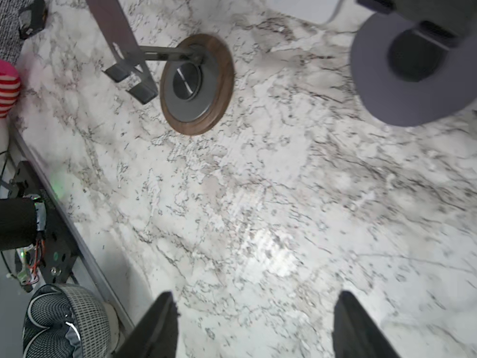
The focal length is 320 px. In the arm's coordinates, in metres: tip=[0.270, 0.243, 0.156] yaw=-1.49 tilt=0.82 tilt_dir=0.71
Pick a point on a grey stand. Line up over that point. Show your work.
Grey stand: pixel (423, 75)
Going straight down, the gripper lands at: (371, 247)
Error right in the picture ≈ 0.039 m
Error up in the picture ≈ 0.103 m
Picture right, in the arm's axes = (cos(yaw), sin(yaw)) = (cos(-1.49), sin(-1.49)) = (0.081, -0.997)
Picture up, in the arm's axes = (-sin(yaw), cos(yaw)) = (0.997, 0.081)
Move = error right × picture right + error up × picture up = 0.039 × (0.081, -0.997) + 0.103 × (0.997, 0.081) = (0.106, -0.031) m
Target = tip + move = (0.270, 0.243) + (0.106, -0.031) = (0.376, 0.212) m
Length of the move = √(0.106² + (-0.031)²) = 0.110 m
Lined up already (within 0.02 m)? 0.110 ≥ 0.02, so no
